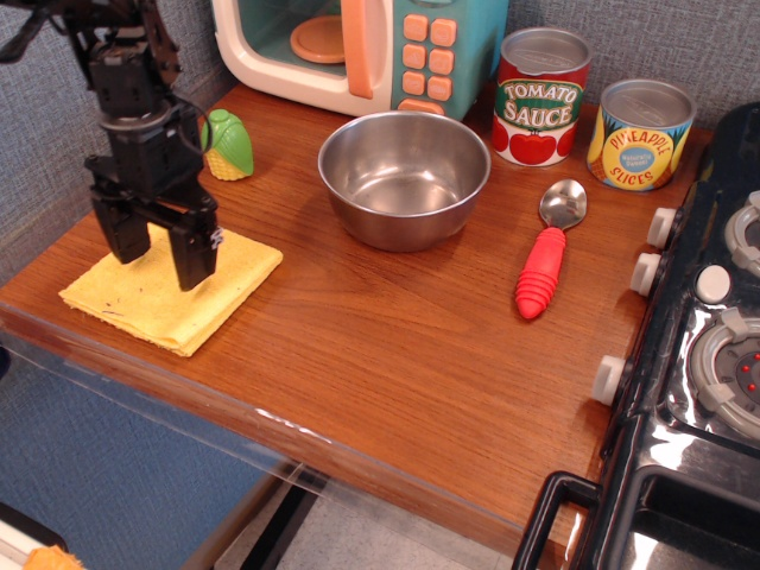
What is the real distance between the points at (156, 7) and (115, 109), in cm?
5.9
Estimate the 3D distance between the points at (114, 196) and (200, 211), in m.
0.077
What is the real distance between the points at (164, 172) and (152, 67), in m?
0.061
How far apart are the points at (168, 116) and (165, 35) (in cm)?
4.4
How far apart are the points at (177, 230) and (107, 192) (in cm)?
6.4
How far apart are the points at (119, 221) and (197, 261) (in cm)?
6.0
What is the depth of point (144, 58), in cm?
38.2
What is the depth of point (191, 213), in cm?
42.9
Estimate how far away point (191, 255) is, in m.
0.431
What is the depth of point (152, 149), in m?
0.411
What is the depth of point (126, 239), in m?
0.474
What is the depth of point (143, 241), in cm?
48.8
